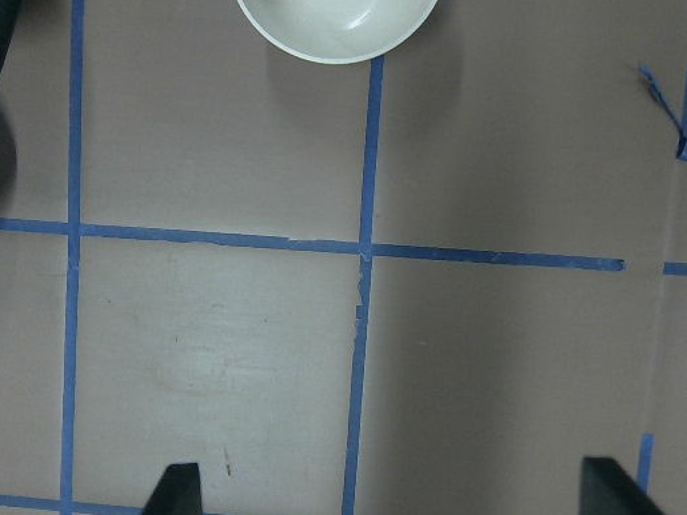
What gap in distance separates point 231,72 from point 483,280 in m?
0.263

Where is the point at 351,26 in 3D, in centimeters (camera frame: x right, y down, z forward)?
(0.6, -17.9, 47.6)

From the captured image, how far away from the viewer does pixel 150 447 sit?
526 mm

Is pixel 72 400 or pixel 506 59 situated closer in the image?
pixel 506 59

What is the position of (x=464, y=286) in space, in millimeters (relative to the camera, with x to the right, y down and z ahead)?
(99, 23, 504)

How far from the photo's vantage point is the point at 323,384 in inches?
20.31

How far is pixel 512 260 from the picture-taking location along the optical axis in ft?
1.642

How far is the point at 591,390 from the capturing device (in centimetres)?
50.9

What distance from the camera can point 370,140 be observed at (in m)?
0.495

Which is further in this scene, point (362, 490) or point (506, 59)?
point (362, 490)

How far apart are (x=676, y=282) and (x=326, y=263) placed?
28.2 cm

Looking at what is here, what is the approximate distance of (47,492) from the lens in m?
0.533

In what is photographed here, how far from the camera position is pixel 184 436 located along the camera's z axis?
52.4cm

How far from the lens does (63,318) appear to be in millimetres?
516

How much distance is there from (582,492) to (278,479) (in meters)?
0.417

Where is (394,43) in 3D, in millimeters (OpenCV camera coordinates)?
(34, -145, 418)

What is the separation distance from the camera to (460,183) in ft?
1.626

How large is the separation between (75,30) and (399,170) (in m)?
0.283

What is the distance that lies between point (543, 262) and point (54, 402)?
424 millimetres

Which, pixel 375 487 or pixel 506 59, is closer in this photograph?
pixel 506 59

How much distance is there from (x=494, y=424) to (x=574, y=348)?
0.090 meters
